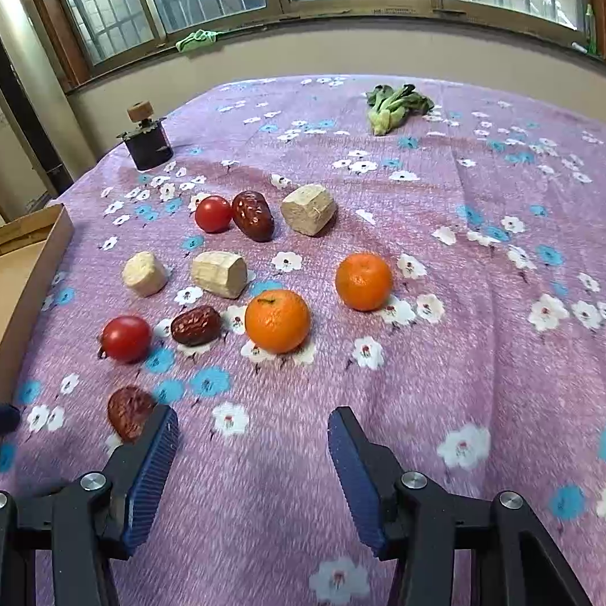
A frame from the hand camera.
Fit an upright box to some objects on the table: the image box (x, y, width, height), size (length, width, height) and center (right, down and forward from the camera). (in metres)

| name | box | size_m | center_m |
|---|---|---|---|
| red cherry tomato | [100, 316, 52, 47] | [0.034, 0.022, 0.025] | [-0.110, 0.025, 0.201] |
| brown dried date | [170, 306, 51, 41] | [0.030, 0.017, 0.016] | [-0.064, 0.016, 0.206] |

